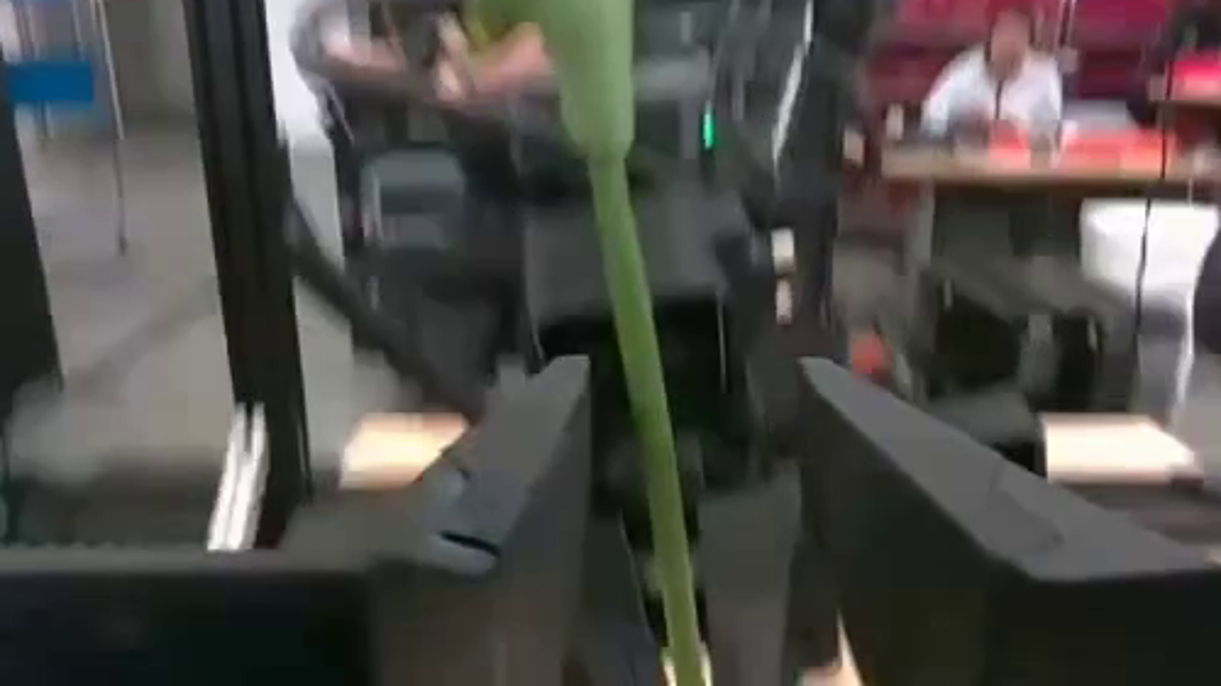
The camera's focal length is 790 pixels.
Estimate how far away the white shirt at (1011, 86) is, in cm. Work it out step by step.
Real size ≈ 52.8 cm
Opposite edges: (932, 91), (1061, 84)
Size in the image = sqrt((1061 - 932)^2 + (91 - 84)^2) = 129 px
Distance from the camera = focal length * real size / size in the image = 790 * 52.8 / 129 = 323.3 cm
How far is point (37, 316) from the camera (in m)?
2.594
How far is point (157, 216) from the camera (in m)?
4.111
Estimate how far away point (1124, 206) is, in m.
2.789
